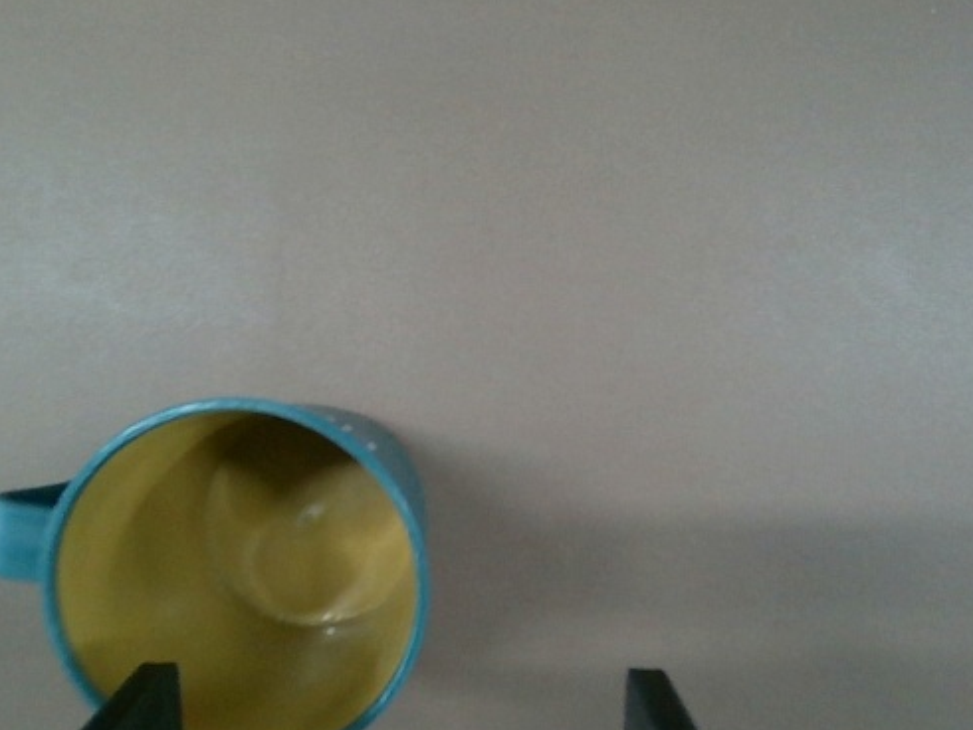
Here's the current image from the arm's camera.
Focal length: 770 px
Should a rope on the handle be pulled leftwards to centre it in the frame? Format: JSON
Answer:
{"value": "no"}
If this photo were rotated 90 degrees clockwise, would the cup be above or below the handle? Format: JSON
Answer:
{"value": "below"}
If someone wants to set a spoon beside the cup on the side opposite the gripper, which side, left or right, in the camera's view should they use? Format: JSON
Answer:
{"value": "left"}
